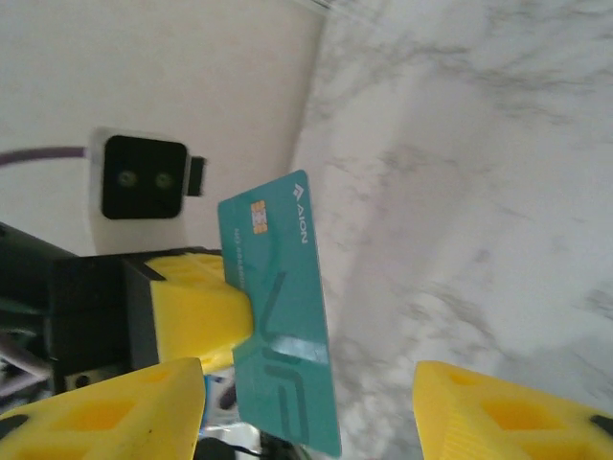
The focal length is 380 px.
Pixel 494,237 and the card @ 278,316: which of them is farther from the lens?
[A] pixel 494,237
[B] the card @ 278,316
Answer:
A
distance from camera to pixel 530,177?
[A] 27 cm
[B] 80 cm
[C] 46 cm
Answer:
A
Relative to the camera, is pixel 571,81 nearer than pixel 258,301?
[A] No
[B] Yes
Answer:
A
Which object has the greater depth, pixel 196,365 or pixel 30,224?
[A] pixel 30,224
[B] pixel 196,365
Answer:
A
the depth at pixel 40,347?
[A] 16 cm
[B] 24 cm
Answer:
B
